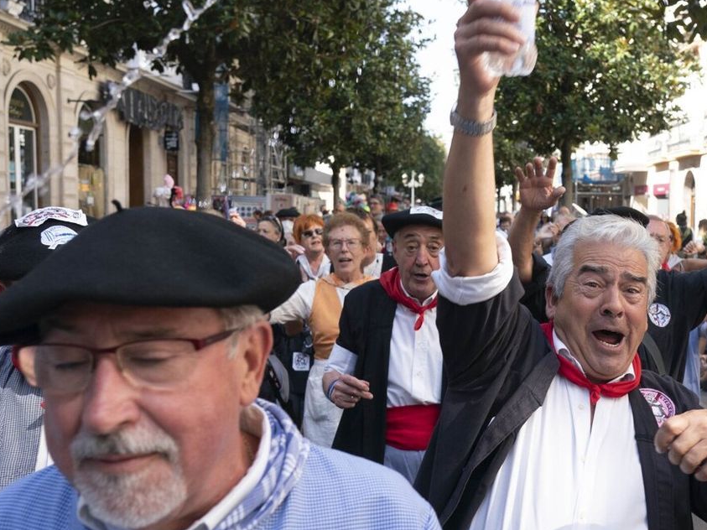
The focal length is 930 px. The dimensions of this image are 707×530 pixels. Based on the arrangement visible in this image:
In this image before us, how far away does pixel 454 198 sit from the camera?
2.40 metres

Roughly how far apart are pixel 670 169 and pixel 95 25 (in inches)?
1377

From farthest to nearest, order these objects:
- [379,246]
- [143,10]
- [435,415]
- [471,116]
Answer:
[143,10] → [379,246] → [435,415] → [471,116]

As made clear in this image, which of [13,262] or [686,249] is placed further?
[686,249]

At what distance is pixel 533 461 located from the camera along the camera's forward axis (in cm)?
257

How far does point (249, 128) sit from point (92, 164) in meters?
18.5

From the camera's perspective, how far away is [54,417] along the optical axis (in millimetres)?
1554

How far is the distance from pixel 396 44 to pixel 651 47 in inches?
531

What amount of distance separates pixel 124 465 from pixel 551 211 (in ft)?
60.4

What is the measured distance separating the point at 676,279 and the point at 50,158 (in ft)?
65.4

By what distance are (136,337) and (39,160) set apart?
22.2m

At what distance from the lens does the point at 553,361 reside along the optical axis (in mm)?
2681

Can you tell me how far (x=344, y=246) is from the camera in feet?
18.9

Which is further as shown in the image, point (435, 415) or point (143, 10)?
point (143, 10)

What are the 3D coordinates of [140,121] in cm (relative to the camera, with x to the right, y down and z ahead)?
(-659, -446, 2918)

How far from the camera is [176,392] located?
1.50 meters

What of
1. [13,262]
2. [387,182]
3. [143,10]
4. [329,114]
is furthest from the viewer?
[387,182]

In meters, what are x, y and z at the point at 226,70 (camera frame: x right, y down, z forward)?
(-2.15, -3.30, 15.95)

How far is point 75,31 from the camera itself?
43.6 ft

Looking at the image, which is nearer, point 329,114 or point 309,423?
point 309,423

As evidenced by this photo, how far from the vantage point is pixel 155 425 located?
1.49m

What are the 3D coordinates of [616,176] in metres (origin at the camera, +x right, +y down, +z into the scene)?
(14.88, -5.02, 52.18)

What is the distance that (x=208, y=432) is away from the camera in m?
1.53
